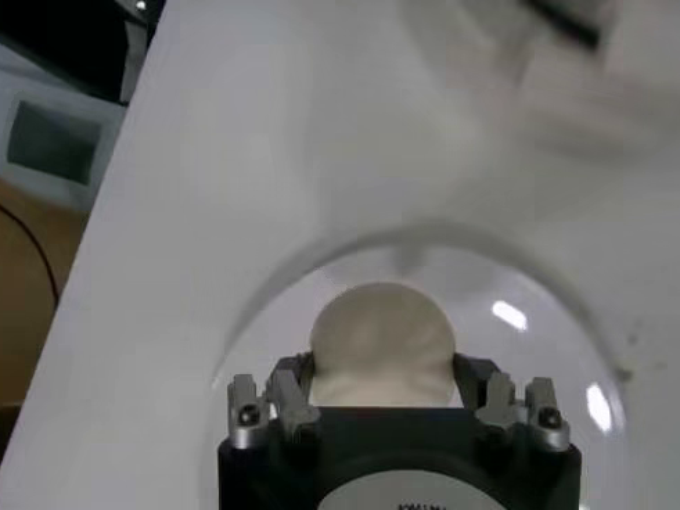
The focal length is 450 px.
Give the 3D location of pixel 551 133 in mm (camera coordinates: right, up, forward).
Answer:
(178, 102, 371)

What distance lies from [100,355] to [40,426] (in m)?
0.067

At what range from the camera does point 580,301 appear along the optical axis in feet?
1.169

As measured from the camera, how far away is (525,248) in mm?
361

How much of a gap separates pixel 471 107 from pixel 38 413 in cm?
41.6

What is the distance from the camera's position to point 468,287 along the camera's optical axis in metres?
0.343

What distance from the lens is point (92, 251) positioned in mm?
364

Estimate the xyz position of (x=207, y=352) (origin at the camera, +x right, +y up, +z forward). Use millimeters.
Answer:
(-102, -75, 355)

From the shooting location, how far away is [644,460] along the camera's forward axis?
0.344 metres

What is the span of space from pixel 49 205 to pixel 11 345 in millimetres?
341

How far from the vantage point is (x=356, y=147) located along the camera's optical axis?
0.371m

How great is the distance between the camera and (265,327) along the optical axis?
0.334m

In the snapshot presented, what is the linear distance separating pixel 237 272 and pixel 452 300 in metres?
0.169

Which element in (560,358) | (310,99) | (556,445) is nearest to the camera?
(556,445)

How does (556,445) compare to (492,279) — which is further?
(492,279)

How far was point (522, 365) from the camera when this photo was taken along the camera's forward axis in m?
0.345

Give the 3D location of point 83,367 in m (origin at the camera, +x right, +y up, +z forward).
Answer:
(-0.196, -0.086, 0.354)

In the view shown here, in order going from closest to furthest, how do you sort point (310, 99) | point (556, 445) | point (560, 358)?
1. point (556, 445)
2. point (560, 358)
3. point (310, 99)

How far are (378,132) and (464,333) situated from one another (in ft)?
0.577

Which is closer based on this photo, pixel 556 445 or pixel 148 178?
pixel 556 445

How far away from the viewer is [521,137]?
0.371 m

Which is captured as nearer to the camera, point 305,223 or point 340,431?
point 340,431

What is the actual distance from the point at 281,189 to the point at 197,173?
69 millimetres
